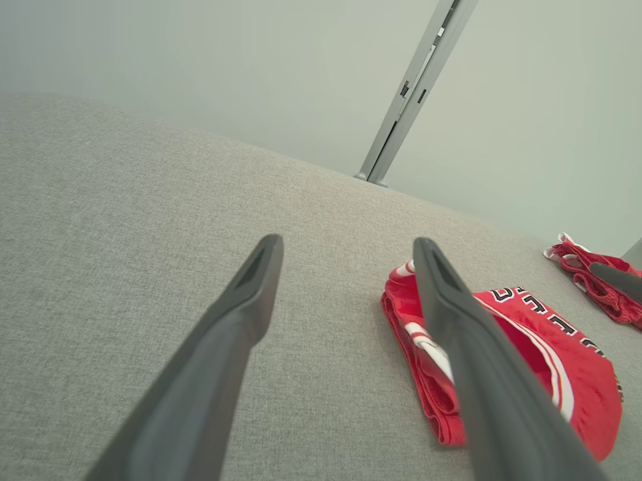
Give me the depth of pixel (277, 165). 45.4 cm.
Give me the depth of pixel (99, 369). 18.8 cm.
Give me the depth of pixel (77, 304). 20.9 cm.
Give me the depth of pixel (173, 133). 42.4 cm.
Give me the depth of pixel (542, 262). 51.9 cm.
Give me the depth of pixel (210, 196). 33.3 cm.
